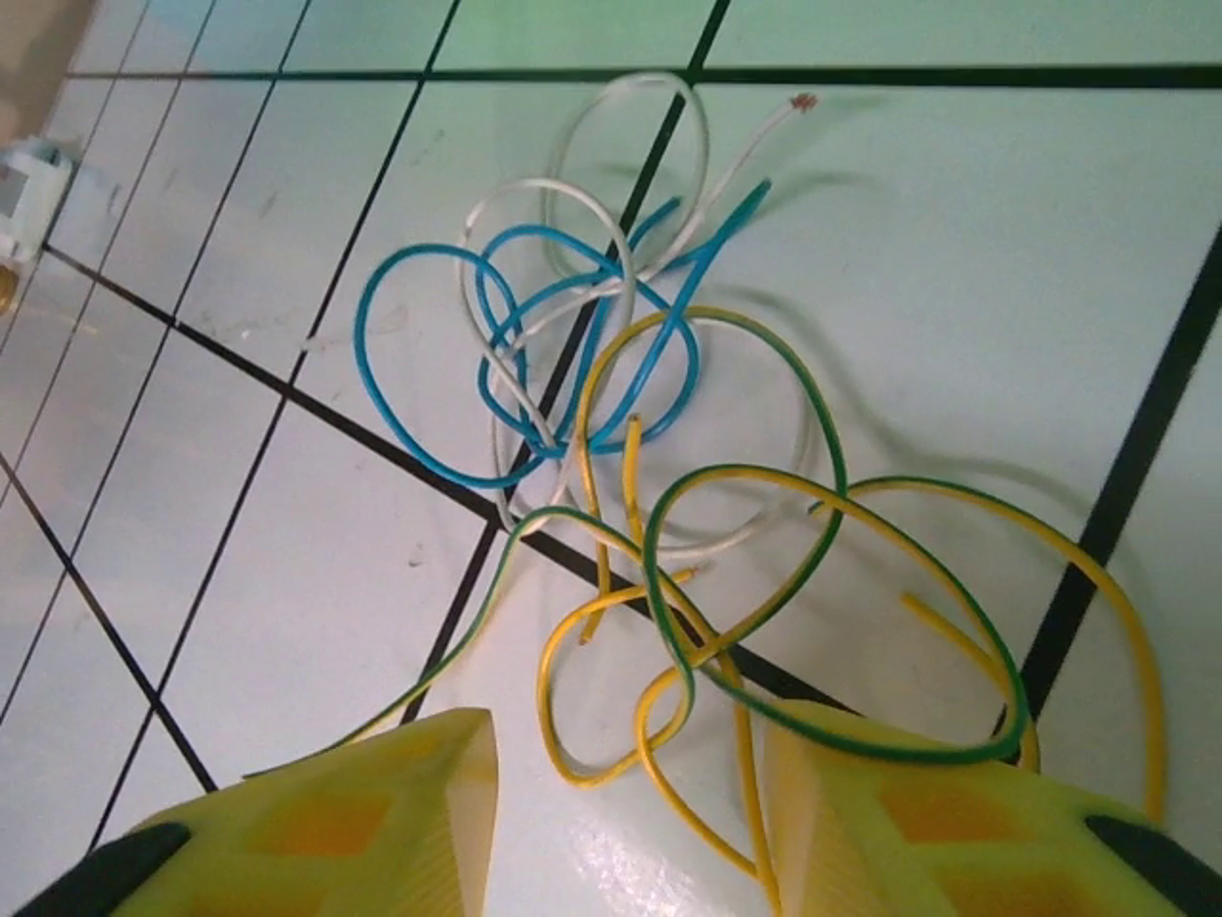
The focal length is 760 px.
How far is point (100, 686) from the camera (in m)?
0.244
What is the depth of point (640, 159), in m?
0.158
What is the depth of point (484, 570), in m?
0.156
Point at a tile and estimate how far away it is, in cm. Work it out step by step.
Pixel: (302, 182)
Opposite edges: (231, 349), (346, 84)
Span in the image = √((346 - 231)² + (349 - 84)²) = 289 px
Real span ≈ 9.5 cm
Distance from the camera = focal length × real span / span in the image = 760 × 9.5 / 289 = 25.0 cm
